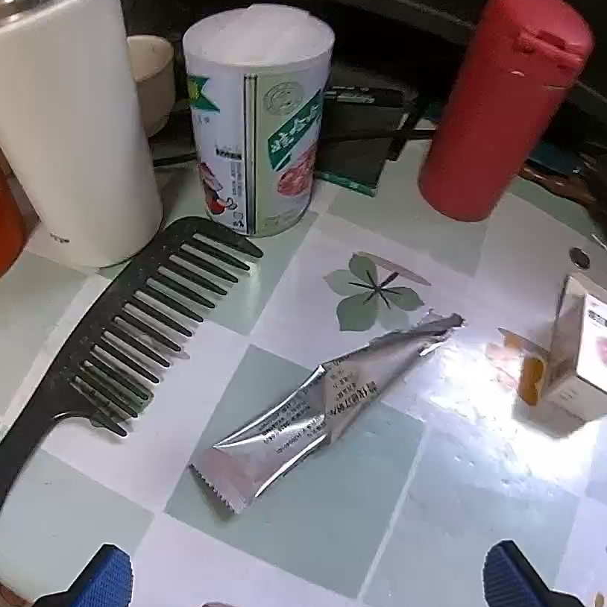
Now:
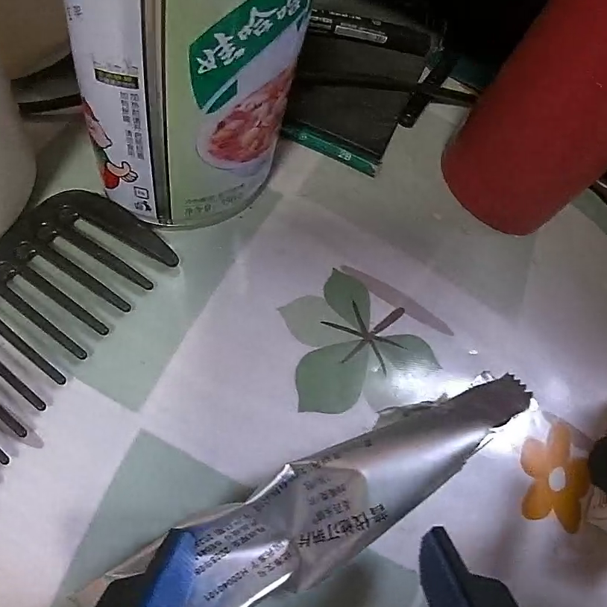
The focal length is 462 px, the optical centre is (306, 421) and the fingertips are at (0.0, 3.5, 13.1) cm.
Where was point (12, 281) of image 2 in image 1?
[160, 268]
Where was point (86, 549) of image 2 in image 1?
[218, 415]
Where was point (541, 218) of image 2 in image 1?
[486, 209]
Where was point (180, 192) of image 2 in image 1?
[262, 214]
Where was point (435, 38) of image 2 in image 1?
[407, 91]
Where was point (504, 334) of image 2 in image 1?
[466, 283]
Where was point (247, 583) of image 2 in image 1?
[301, 441]
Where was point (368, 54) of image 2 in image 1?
[362, 113]
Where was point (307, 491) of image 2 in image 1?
[332, 380]
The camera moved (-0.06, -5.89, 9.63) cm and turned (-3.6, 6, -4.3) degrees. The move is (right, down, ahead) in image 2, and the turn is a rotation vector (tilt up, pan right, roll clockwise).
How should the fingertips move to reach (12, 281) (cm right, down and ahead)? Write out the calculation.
Same point in image 1: (160, 268)
Lens distortion: too large to triangulate
Depth by eye ≈ 12.8 cm
Right of the camera ≈ -10.0 cm
Down from the camera ≈ -4.8 cm
From the fingertips = (right, down, depth) - fingertips = (-10.0, -4.8, 12.8) - (0.0, 3.5, 13.1) = (-10.0, -8.3, -0.3) cm
Would closing now pinch that exact spot? no
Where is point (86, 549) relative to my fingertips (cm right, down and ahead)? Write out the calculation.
Same point in image 1: (218, 415)
Lens distortion: too large to triangulate
Depth by eye ≈ 11.9 cm
Right of the camera ≈ -6.4 cm
Down from the camera ≈ 3.7 cm
From the fingertips = (right, down, depth) - fingertips = (-6.4, 3.7, 11.9) - (0.0, 3.5, 13.1) = (-6.4, 0.2, -1.2) cm
Would closing now pinch that exact spot? no
